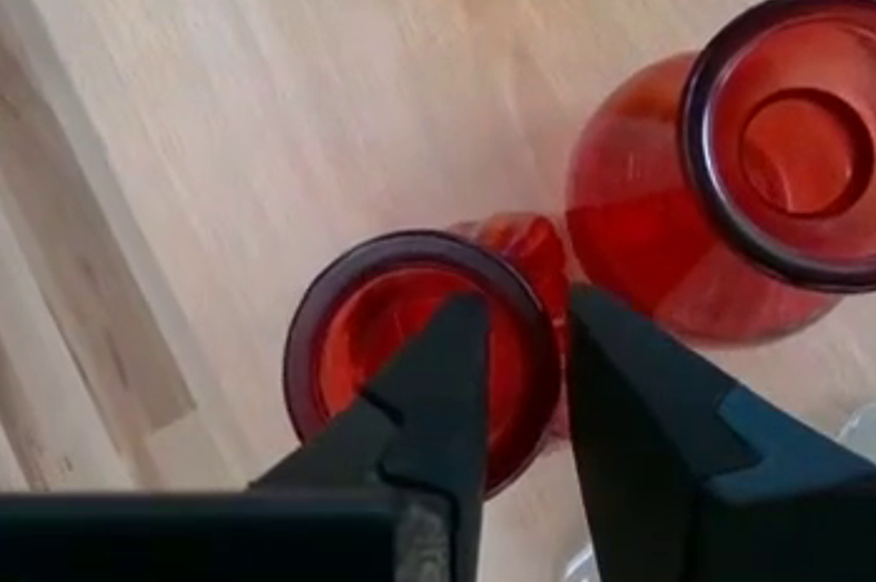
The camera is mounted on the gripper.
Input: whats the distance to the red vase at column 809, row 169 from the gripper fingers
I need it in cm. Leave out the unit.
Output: 5.0
